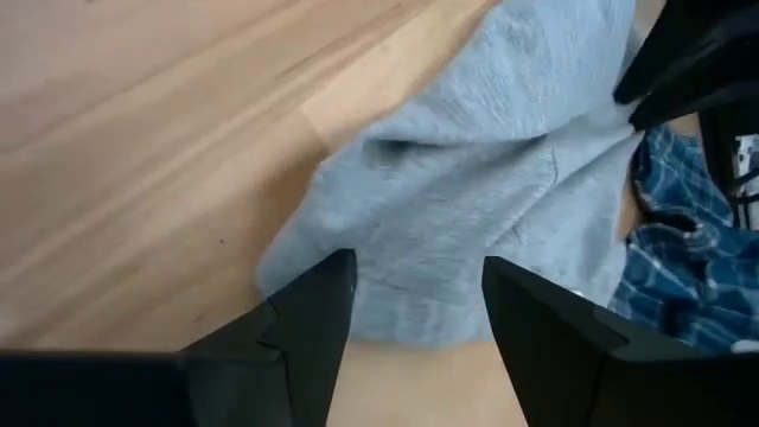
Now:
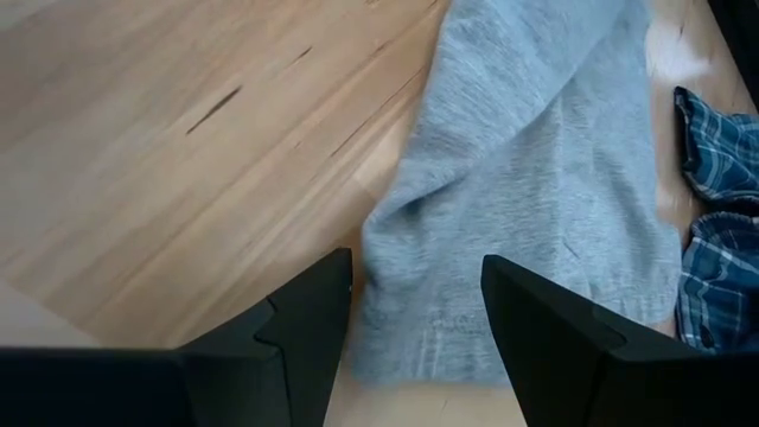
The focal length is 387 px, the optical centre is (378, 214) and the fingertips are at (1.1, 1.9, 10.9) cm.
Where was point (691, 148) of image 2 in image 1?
[644, 157]
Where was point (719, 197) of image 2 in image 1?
[659, 209]
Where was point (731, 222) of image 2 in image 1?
[665, 234]
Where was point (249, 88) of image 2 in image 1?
out of view
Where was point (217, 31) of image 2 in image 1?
out of view
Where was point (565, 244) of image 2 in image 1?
[523, 228]
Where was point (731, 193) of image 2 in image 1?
[670, 208]
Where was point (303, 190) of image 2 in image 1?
[235, 107]
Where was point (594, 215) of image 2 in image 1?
[555, 210]
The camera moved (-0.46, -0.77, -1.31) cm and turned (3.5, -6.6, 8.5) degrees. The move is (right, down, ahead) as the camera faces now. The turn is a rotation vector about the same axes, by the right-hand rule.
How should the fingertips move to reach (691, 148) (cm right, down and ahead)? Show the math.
Match in image 1: (644, 157)
Lens distortion: small
Corrected for the turn = (644, 157) rotated by (-3.5, 6.6, -8.5) degrees = (701, 132)
Shift in y = 132 - 148 = -16 px
Pixels from centre = 132 - 214 = -82 px
Depth = (focal length * move down - pixels from centre * move ahead) / shift = (387 * (-0.77) - (-82) * (-1.31)) / (-16) = (-297.99 - 107.42) / (-16) = -405.41 / (-16) = 25.3 cm
Right of the camera: about 20.8 cm
Down from the camera: about -4.3 cm
Offset = (right, down, depth) - fingertips = (20.8, -4.3, 25.3) - (1.1, 1.9, 10.9) = (19.7, -6.2, 14.4) cm
Would the fingertips close on that exact spot? no
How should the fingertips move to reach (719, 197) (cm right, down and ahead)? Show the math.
Match in image 1: (659, 209)
Lens distortion: small
Corrected for the turn = (659, 209) rotated by (-3.5, 6.6, -8.5) degrees = (730, 184)
Shift in y = 184 - 197 = -13 px
Pixels from centre = 184 - 214 = -30 px
Depth = (focal length * move down - pixels from centre * move ahead) / shift = (387 * (-0.77) - (-30) * (-1.31)) / (-13) = (-297.99 - 39.3) / (-13) = -337.29 / (-13) = 25.9 cm
Right of the camera: about 23.2 cm
Down from the camera: about -1.1 cm
Offset = (right, down, depth) - fingertips = (23.2, -1.1, 25.9) - (1.1, 1.9, 10.9) = (22.1, -3.0, 15.0) cm
Would the fingertips close on that exact spot? no
